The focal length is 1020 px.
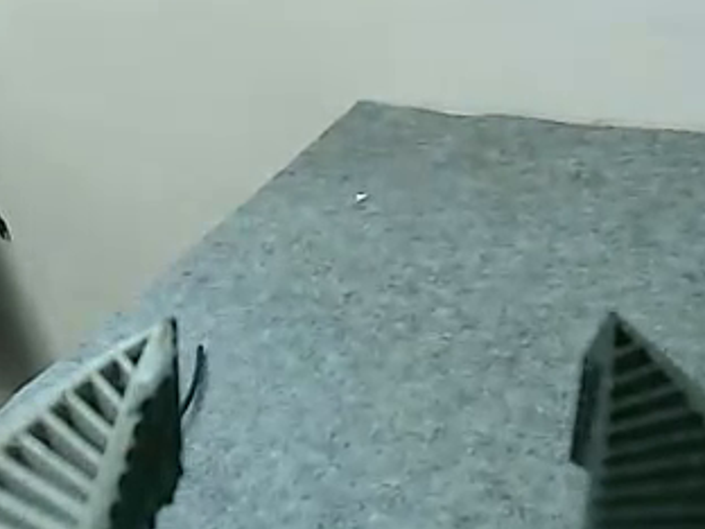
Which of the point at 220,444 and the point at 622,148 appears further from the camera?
the point at 622,148

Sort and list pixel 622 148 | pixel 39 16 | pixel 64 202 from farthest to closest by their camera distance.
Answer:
1. pixel 64 202
2. pixel 39 16
3. pixel 622 148

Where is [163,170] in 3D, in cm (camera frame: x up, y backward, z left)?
(8.2, -88.5, 16.6)

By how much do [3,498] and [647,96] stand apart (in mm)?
524

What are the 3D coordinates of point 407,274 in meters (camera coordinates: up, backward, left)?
(-0.005, -0.521, -0.028)

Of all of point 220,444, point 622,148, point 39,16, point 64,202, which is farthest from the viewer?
point 64,202

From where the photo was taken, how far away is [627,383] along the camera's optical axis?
0.11m

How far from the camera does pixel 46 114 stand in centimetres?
94.8

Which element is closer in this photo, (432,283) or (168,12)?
(432,283)

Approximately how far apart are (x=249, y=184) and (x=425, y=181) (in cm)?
26.5

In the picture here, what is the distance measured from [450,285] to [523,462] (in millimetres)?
119

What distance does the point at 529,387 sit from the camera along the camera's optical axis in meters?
0.44

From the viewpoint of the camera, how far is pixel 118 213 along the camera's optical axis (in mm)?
969

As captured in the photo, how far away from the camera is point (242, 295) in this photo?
54.1cm

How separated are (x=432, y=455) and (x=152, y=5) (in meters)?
0.48

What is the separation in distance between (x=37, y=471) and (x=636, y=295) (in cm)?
40.1

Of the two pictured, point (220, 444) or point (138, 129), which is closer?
point (220, 444)

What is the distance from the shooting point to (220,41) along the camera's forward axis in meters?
0.75

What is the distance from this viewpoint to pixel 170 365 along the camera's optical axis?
0.387 ft

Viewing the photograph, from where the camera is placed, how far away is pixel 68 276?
3.612 feet

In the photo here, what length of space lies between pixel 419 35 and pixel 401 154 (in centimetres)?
8.0

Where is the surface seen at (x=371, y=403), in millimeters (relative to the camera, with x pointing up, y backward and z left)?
(-60, -451, -8)

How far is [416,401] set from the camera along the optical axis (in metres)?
0.45
